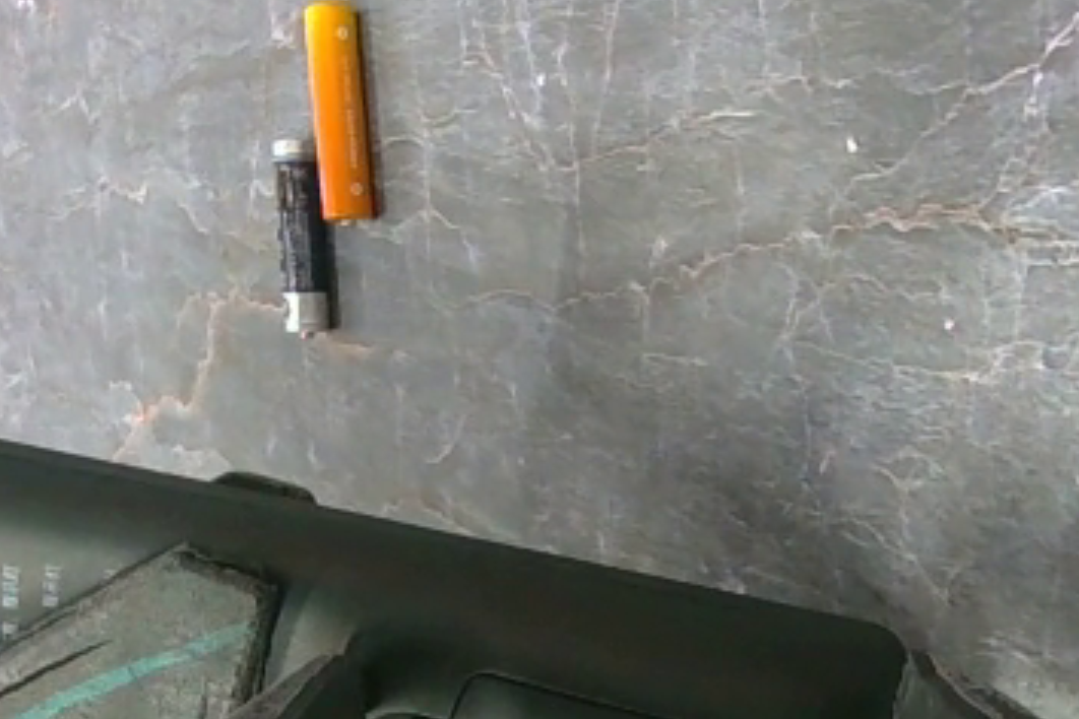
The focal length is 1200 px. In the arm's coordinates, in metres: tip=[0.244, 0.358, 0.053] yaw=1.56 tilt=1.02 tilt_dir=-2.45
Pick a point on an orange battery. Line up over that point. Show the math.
Orange battery: at (348, 193)
Spot straight below the gripper: (625, 683)
Offset right in the image ≈ -0.120 m
Offset up in the image ≈ 0.072 m
Image right, in the arm's axes = (cos(yaw), sin(yaw)) = (cos(1.56), sin(1.56)) = (0.011, 1.000)
Image up, in the arm's axes = (-sin(yaw), cos(yaw)) = (-1.000, 0.011)
Move = offset right · image right + offset up · image up = -0.120 · (0.011, 1.000) + 0.072 · (-1.000, 0.011) = (-0.073, -0.119) m
Goal = tip + move = (0.244, 0.358) + (-0.073, -0.119) = (0.171, 0.239) m
Distance to move = √((-0.073)² + (-0.119)²) = 0.140 m
Lined up to begin with (within 0.02 m)? 0.140 ≥ 0.02, so no
